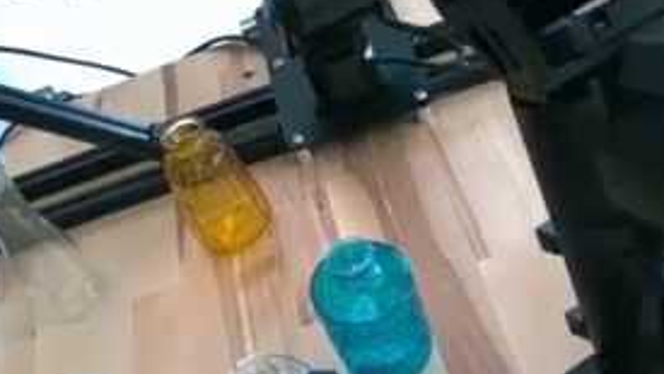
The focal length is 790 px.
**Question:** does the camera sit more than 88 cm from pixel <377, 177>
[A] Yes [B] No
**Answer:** B

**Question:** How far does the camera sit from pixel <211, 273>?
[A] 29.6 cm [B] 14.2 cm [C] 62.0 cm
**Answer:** C

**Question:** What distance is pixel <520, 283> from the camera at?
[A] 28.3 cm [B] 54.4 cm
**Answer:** B

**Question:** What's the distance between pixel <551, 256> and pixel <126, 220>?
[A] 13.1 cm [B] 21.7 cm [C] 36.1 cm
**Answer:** C

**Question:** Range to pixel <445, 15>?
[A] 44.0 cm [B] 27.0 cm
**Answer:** B

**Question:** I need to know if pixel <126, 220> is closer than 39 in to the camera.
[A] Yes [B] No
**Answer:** A

